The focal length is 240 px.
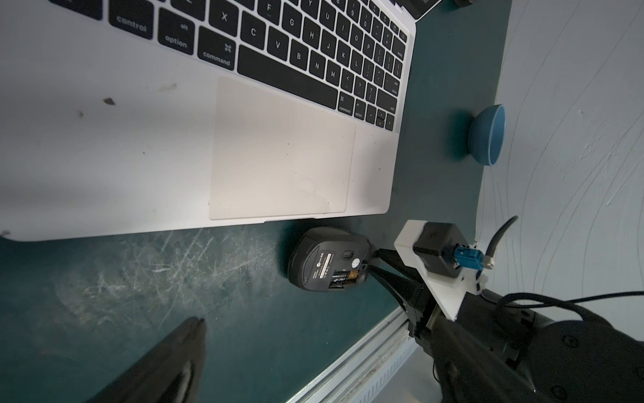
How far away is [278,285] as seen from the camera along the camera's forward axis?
0.701ft

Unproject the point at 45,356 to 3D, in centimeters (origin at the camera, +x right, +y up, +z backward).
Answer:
(-13.8, -7.3, -11.7)

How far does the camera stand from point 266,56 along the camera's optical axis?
0.531 ft

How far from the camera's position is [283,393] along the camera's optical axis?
244 millimetres

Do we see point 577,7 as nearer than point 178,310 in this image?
No

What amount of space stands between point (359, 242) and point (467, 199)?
0.470 metres

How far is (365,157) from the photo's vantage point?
0.258 m

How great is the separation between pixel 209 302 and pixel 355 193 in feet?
0.539

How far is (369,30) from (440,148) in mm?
248

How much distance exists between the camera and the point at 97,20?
10.5cm

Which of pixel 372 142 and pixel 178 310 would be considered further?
pixel 372 142

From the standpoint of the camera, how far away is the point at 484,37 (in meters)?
0.468

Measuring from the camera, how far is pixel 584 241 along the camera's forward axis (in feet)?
1.845

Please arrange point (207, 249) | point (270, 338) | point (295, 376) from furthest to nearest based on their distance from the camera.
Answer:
point (295, 376)
point (270, 338)
point (207, 249)

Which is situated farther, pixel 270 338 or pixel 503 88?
pixel 503 88

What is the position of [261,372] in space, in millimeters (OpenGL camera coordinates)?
(-56, -146, -218)

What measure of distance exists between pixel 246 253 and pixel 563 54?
31.46 inches

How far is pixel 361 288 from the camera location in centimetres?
30.9

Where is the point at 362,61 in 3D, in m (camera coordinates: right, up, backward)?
(0.039, 0.127, -0.229)

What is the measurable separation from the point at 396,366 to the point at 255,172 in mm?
439

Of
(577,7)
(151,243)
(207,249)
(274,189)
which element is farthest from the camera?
(577,7)

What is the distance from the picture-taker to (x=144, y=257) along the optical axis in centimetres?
13.8

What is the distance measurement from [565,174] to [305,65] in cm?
71.2
